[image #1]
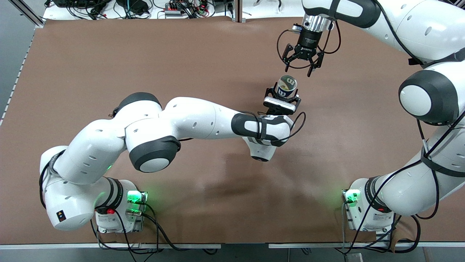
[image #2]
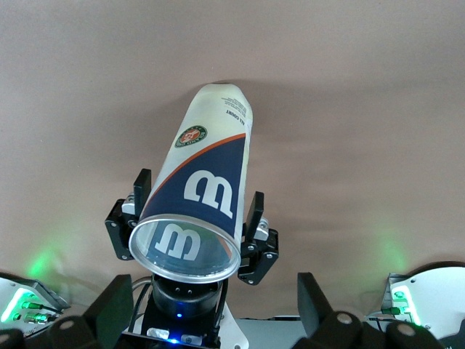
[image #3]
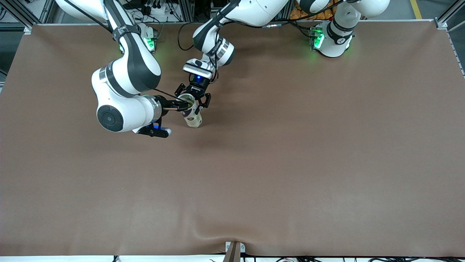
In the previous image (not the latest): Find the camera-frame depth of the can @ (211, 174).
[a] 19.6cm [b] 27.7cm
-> a
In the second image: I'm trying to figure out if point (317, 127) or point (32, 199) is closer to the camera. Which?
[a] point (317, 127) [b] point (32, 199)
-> a
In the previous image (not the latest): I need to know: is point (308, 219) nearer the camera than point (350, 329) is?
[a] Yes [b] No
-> b
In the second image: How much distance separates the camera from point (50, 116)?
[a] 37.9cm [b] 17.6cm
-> a
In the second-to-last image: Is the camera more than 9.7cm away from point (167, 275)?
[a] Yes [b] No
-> a
